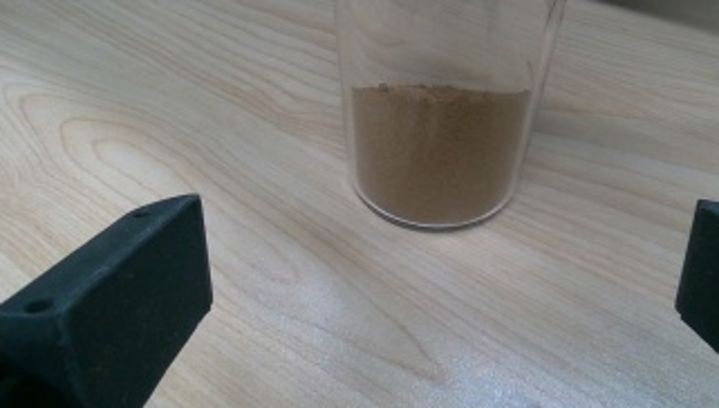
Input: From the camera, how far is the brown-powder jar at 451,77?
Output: 9 cm.
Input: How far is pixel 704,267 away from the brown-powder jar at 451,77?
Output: 5 cm.
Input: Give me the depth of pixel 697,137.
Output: 14 cm.
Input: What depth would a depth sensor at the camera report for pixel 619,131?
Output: 15 cm.
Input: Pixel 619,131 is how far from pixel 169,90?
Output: 15 cm.
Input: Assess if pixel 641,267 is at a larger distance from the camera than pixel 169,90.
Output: No.
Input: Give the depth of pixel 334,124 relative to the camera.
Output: 16 cm.
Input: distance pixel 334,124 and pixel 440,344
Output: 8 cm.
